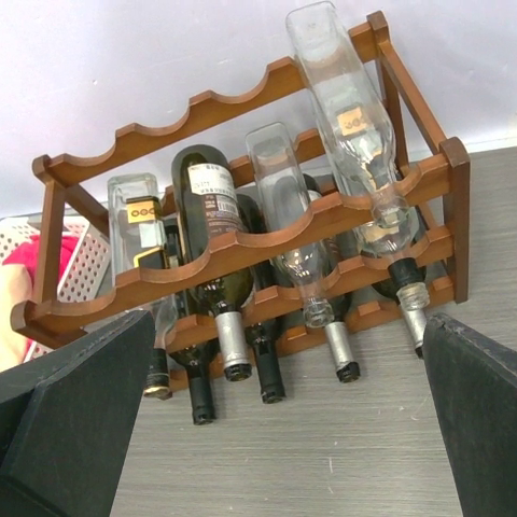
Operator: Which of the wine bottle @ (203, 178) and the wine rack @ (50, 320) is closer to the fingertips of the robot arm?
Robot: wine rack
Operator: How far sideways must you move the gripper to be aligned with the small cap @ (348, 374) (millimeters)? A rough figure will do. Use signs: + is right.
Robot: +68
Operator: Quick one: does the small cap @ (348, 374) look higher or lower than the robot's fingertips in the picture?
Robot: lower
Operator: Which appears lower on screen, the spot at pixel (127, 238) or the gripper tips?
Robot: the gripper tips
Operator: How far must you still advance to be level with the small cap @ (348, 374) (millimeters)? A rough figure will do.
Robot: 169
